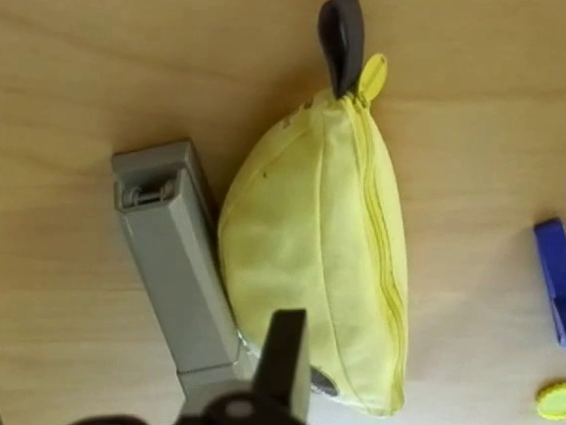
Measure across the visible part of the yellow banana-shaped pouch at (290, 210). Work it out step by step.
Real size: about 8.4 cm
Endpoints: (220, 218), (399, 199)
Size in the image = sqrt((399 - 220)^2 + (218 - 199)^2) = 180 px
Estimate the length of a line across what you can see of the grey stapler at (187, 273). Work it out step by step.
Real size: about 3.3 cm
Endpoints: (145, 286), (216, 265)
Size in the image = sqrt((216 - 145)^2 + (286 - 265)^2) = 74 px
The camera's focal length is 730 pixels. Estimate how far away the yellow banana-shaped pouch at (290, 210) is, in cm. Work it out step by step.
Depth = focal length * real size / size in the image = 730 * 8.4 / 180 = 34.1 cm
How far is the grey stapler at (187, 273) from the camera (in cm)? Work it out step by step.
Depth = focal length * real size / size in the image = 730 * 3.3 / 74 = 32.6 cm
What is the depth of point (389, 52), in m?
0.32
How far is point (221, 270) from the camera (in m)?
0.35
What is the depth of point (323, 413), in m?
0.47
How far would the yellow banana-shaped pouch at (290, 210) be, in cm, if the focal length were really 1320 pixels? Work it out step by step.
Depth = focal length * real size / size in the image = 1320 * 8.4 / 180 = 61.6 cm
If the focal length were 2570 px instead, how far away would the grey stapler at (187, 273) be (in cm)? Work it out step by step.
Depth = focal length * real size / size in the image = 2570 * 3.3 / 74 = 114.6 cm
